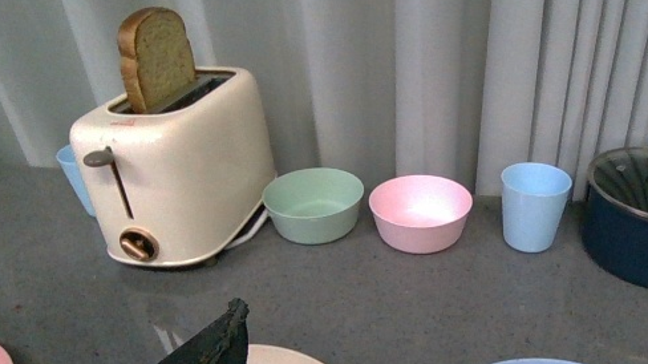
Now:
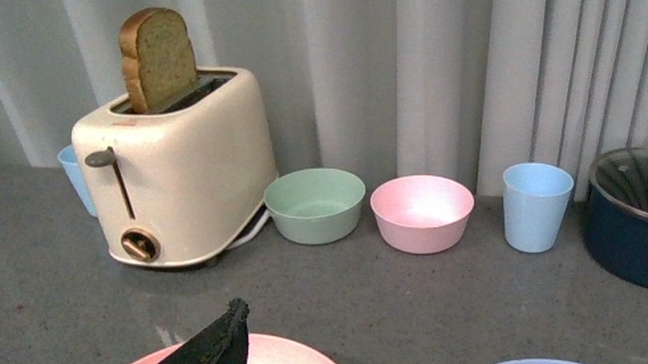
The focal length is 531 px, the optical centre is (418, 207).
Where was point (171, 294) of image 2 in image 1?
[170, 294]
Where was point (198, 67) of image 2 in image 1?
[197, 66]
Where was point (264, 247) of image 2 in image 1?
[263, 247]
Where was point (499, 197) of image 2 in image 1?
[498, 196]
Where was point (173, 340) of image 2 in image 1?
[171, 340]
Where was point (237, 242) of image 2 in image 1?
[235, 242]
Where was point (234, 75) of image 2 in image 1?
[232, 74]
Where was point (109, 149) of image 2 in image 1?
[107, 149]
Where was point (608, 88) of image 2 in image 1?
[607, 87]
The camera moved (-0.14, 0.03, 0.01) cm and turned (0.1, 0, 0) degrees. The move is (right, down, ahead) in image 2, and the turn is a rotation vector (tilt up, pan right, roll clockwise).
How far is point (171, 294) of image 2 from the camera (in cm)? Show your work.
In image 1: (170, 294)
Lens distortion: small
Without the rotation = (170, 294) rotated by (-0.1, 0, 0) degrees = (170, 295)
Parallax in x = 170 − 171 = -1 px, too small to triangulate
Estimated depth ≈ 51.8 cm
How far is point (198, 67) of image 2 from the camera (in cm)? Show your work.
In image 1: (197, 66)
Lens distortion: small
Without the rotation = (197, 66) rotated by (-0.1, 0, 0) degrees = (197, 67)
Parallax in x = 197 − 198 = -1 px, too small to triangulate
Estimated depth ≈ 63.2 cm
